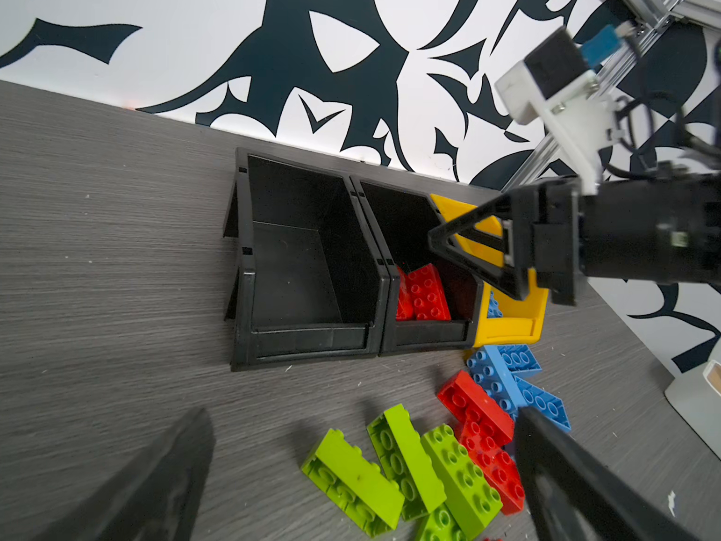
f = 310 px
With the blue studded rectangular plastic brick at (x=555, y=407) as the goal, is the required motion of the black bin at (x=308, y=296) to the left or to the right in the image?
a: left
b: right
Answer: b
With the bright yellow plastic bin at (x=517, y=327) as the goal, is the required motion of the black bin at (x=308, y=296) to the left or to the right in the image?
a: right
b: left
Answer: a
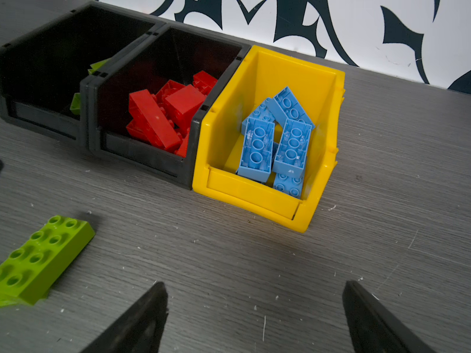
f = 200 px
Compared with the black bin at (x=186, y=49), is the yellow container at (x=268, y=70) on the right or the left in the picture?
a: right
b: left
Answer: a
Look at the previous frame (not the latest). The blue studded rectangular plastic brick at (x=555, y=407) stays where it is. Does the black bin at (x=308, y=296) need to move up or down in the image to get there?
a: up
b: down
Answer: b
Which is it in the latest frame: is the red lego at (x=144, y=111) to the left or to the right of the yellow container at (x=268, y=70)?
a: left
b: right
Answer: a
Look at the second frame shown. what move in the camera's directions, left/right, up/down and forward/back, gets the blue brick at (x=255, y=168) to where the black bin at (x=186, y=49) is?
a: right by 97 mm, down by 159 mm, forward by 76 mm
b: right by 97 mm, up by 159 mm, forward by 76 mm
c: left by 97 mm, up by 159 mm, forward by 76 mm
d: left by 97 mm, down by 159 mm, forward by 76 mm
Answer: c
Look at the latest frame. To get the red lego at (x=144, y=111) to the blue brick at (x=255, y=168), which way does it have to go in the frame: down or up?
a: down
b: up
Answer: a
